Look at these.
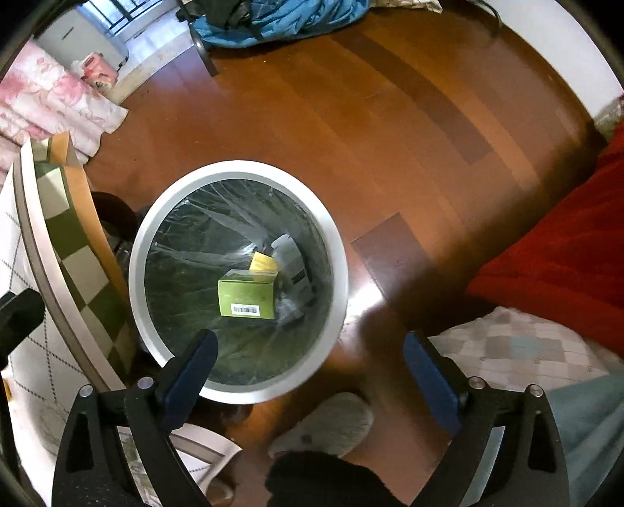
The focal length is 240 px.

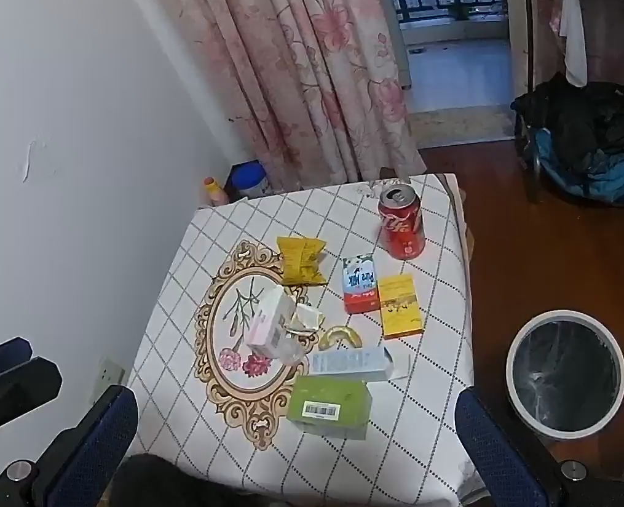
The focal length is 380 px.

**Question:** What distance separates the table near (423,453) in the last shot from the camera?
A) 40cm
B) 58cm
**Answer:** A

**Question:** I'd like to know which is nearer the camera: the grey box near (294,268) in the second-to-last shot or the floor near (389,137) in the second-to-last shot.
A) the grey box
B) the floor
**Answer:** A

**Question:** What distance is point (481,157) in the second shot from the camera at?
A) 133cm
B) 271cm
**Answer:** A

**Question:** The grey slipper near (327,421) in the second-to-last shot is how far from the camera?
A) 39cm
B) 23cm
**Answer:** A

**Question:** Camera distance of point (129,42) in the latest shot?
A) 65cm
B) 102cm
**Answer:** B

